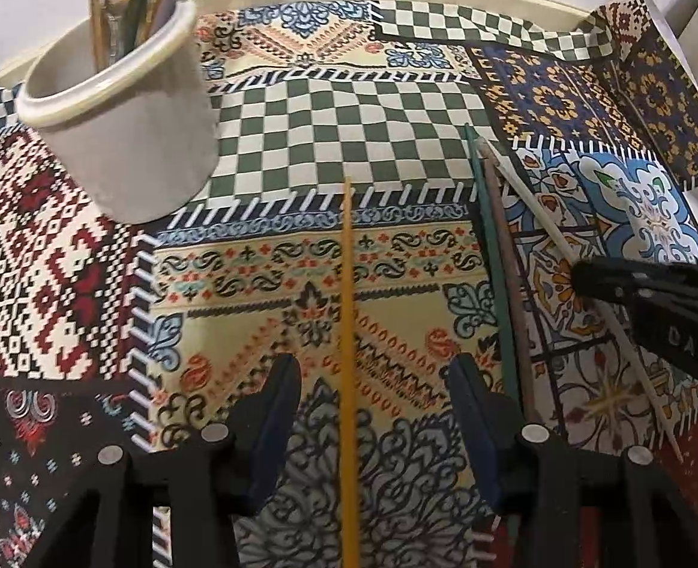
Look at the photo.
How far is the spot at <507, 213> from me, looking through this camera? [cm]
18.8

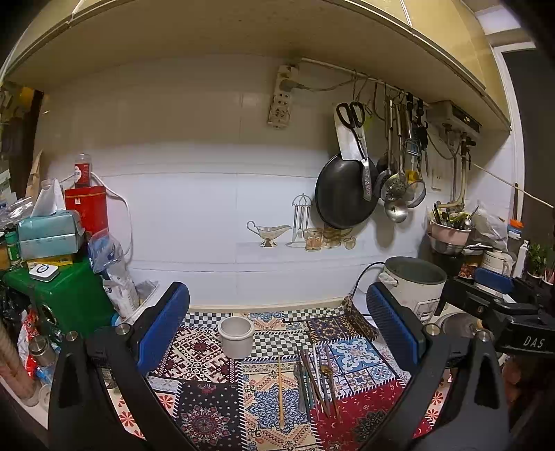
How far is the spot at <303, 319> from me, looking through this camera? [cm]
67.0

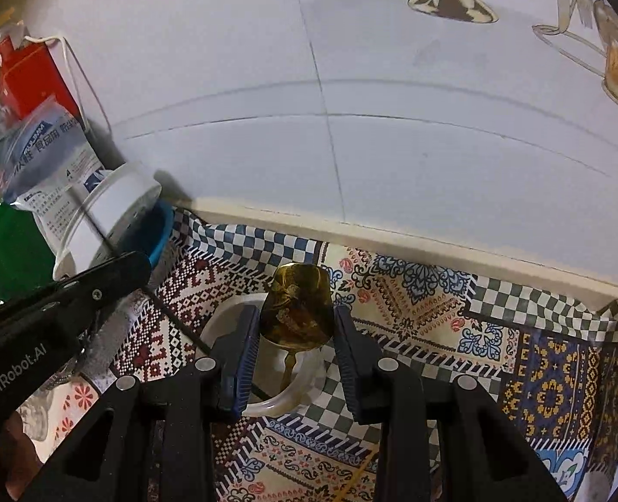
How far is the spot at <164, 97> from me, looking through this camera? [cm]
22.5

